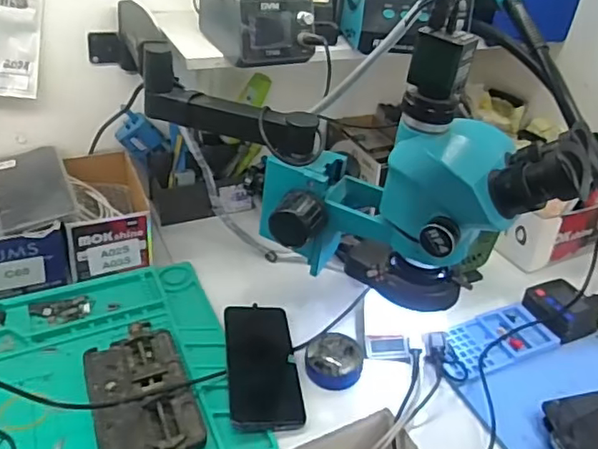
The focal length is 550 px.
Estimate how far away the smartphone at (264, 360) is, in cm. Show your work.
Edges: (258, 305), (268, 430)
Actual span across the line of sight ≈ 13.2 cm
Apparent span = sqrt((268 - 258)^2 + (430 - 305)^2) = 125 px
Distance from the camera = focal length * actual span / apparent span = 550 * 13.2 / 125 = 58.1 cm
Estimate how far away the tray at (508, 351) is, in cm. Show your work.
Edges: (446, 371), (550, 330)
Actual span across the line of sight ≈ 12.9 cm
Apparent span = sqrt((550 - 446)^2 + (371 - 330)^2) = 112 px
Distance from the camera = focal length * actual span / apparent span = 550 * 12.9 / 112 = 63.3 cm
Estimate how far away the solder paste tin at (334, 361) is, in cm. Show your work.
Edges: (304, 360), (364, 360)
Actual span across the line of sight ≈ 6.5 cm
Apparent span = 364 - 304 = 60 px
Distance from the camera = focal length * actual span / apparent span = 550 * 6.5 / 60 = 59.6 cm
